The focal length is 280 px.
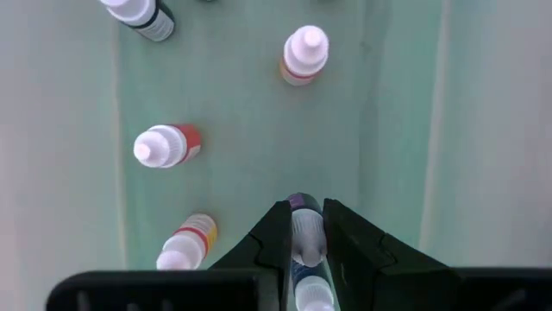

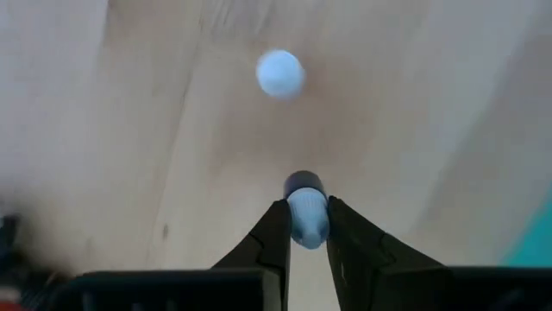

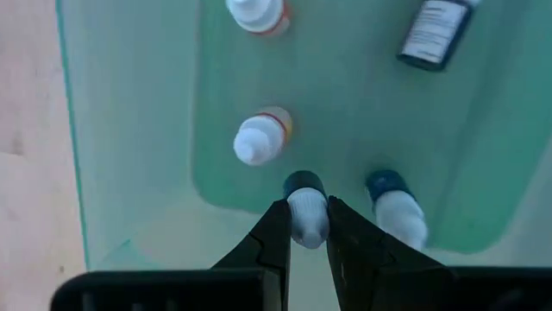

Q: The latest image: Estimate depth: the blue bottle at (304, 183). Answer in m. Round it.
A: Around 0.12 m.
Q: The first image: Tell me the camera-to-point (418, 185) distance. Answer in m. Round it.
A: Around 0.16 m.
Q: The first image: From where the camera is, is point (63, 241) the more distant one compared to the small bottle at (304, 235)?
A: Yes.
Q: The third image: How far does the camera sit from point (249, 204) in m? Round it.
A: Around 0.16 m.
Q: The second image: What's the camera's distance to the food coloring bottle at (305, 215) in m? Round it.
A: Around 0.09 m.
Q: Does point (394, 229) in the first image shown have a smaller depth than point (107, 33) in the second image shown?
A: No.
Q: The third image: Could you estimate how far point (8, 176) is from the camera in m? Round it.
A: Around 0.18 m.
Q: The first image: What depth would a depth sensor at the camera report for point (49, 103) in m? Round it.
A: Around 0.15 m.
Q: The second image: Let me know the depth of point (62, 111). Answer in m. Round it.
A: Around 0.15 m.
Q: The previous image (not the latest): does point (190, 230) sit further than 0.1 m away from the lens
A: Yes.
